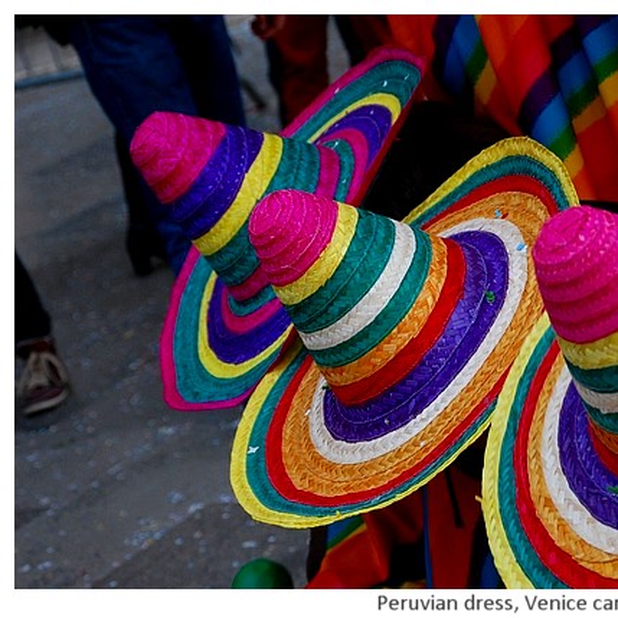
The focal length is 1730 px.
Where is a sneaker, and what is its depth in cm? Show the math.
Pixel: (42, 378)
Opposite edges: (41, 339), (42, 411)
Size in the image = sqrt((42 - 41)^2 + (411 - 339)^2) = 72 px
Physical size ≈ 15.1 cm
Distance from the camera = focal length * physical size / size in the image = 1730 * 15.1 / 72 = 362.8 cm
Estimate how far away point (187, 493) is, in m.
3.172
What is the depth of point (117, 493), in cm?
323.9
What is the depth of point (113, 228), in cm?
465.0
